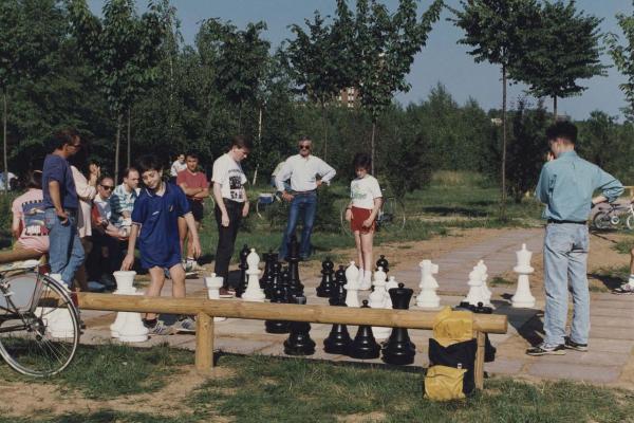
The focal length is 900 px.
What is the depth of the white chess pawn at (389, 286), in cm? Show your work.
Edge pixels: (394, 276), (386, 306)
Actual span ≈ 27.4 cm
Span in the image = √((394 - 386)² + (306 - 276)²) = 31 px
Distance = focal length × actual span / span in the image = 900 × 27.4 / 31 = 795.5 cm
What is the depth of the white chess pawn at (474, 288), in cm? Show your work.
Edge pixels: (477, 267), (472, 305)
Actual span ≈ 36.4 cm
Span in the image = √((477 - 472)² + (305 - 267)²) = 38 px
Distance = focal length × actual span / span in the image = 900 × 36.4 / 38 = 862.1 cm
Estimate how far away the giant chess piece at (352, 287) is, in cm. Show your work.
Edge pixels: (351, 261), (353, 307)
Actual span ≈ 39.0 cm
Span in the image = √((353 - 351)² + (307 - 261)²) = 46 px
Distance = focal length × actual span / span in the image = 900 × 39.0 / 46 = 763.0 cm
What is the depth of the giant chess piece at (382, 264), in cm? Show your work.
Edge pixels: (384, 254), (384, 271)
Actual span ≈ 17.0 cm
Span in the image = 271 - 254 = 17 px
Distance = focal length × actual span / span in the image = 900 × 17.0 / 17 = 900.0 cm
